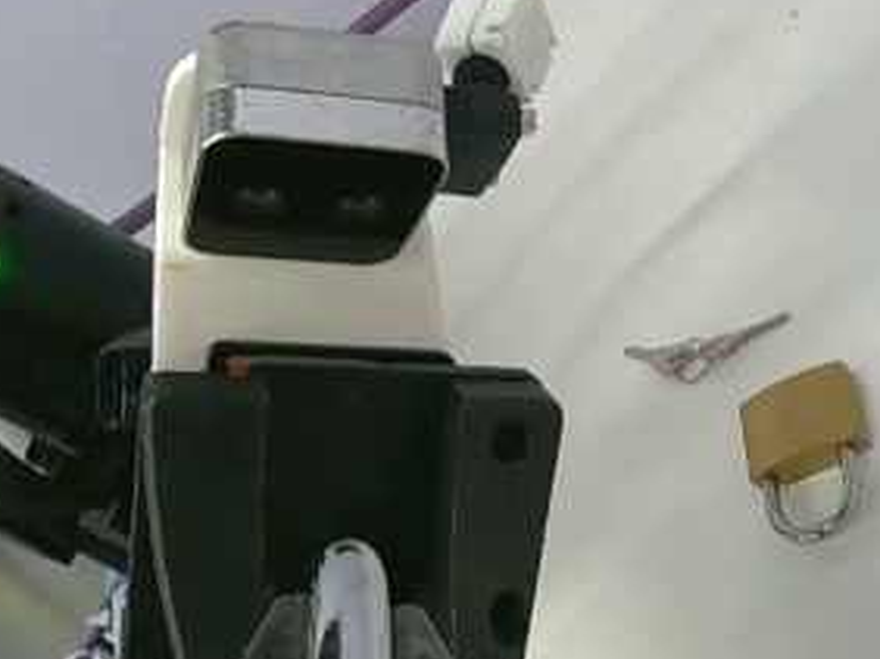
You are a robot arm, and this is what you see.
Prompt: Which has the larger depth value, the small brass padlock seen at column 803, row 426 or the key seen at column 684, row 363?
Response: the key

